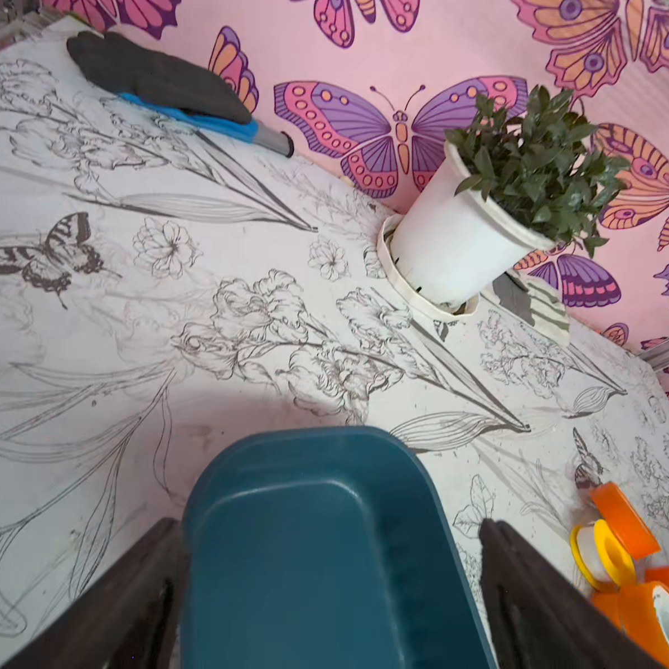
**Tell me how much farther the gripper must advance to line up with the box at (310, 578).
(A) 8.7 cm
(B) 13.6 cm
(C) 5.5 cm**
(A) 8.7 cm

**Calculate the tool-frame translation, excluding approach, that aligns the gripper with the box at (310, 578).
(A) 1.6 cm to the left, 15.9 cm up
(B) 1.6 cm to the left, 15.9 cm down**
(B) 1.6 cm to the left, 15.9 cm down

